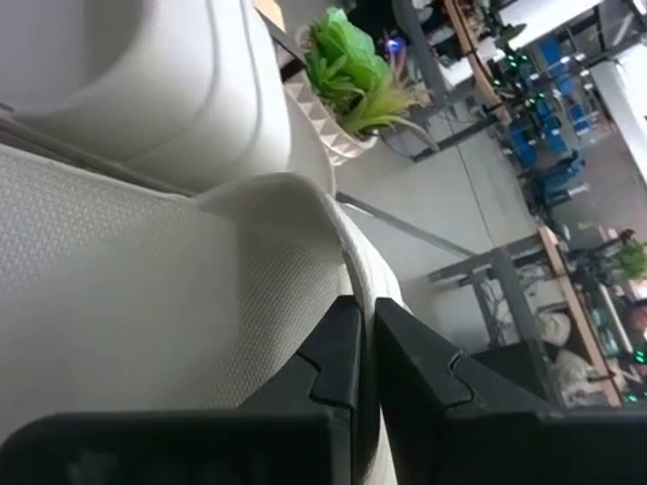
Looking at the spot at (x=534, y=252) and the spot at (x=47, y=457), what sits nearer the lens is the spot at (x=47, y=457).
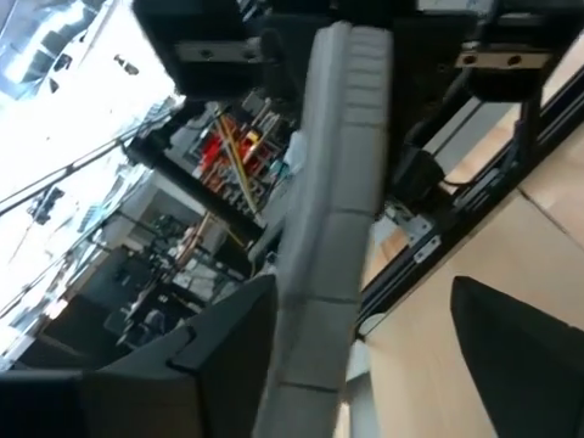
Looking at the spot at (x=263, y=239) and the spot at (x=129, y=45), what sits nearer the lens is the spot at (x=263, y=239).
